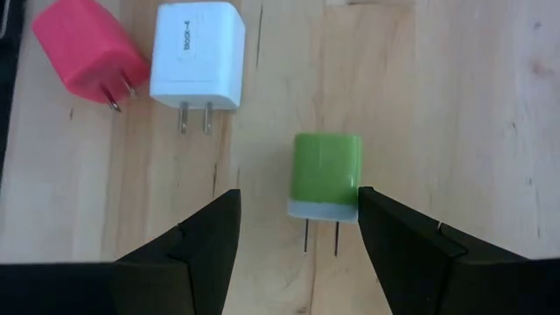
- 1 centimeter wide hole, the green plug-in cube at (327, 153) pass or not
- no
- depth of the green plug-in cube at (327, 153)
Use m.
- Looks like 0.123 meters.
